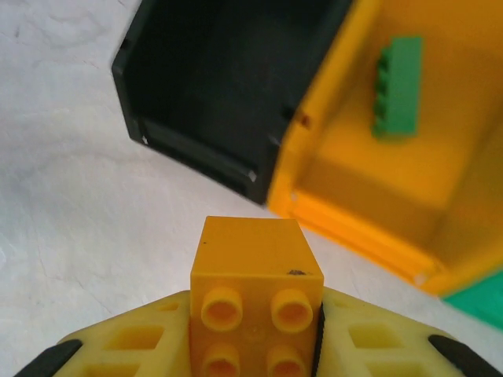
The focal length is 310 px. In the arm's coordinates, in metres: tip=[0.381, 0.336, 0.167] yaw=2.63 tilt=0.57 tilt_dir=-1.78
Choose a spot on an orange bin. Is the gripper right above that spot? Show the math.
Orange bin: pixel (414, 203)
Where the gripper would land: (252, 305)
Offset right in the picture ~ 0.091 m
Offset up in the picture ~ 0.034 m
Picture right, in the arm's axes = (cos(yaw), sin(yaw)) = (cos(2.63), sin(2.63)) = (-0.872, 0.490)
Picture up, in the arm's axes = (-sin(yaw), cos(yaw)) = (-0.490, -0.872)
Move = offset right * picture right + offset up * picture up = 0.091 * (-0.872, 0.490) + 0.034 * (-0.490, -0.872) = (-0.096, 0.015) m
Target = tip + move = (0.381, 0.336) + (-0.096, 0.015) = (0.285, 0.351) m
Length of the move = sqrt((-0.096)**2 + 0.015**2) = 0.097 m
Lined up (within 0.02 m)? 0.097 >= 0.02, so no
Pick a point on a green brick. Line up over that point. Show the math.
Green brick: pixel (398, 66)
Where the gripper would land: (252, 305)
Offset right in the picture ~ 0.076 m
Offset up in the picture ~ 0.120 m
Picture right, in the arm's axes = (cos(yaw), sin(yaw)) = (cos(2.63), sin(2.63)) = (-0.872, 0.490)
Picture up, in the arm's axes = (-sin(yaw), cos(yaw)) = (-0.490, -0.872)
Move = offset right * picture right + offset up * picture up = 0.076 * (-0.872, 0.490) + 0.120 * (-0.490, -0.872) = (-0.125, -0.067) m
Target = tip + move = (0.381, 0.336) + (-0.125, -0.067) = (0.256, 0.269) m
Length of the move = sqrt((-0.125)**2 + (-0.067)**2) = 0.142 m
Lined up before moving (within 0.02 m)? 0.142 >= 0.02, so no
